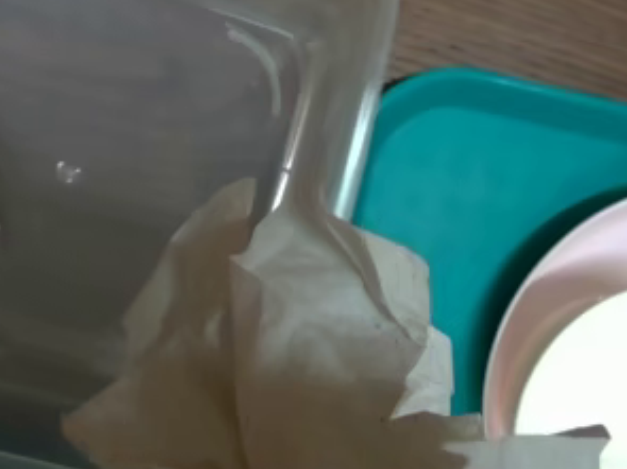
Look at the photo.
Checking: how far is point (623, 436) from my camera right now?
Its depth is about 0.312m.
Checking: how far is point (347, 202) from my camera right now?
Its depth is about 0.197m.
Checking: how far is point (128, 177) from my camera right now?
Its depth is about 0.289m.
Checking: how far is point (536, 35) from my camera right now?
Its depth is about 0.304m.
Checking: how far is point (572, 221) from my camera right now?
Its depth is about 0.308m.
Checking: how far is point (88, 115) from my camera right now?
Its depth is about 0.286m.
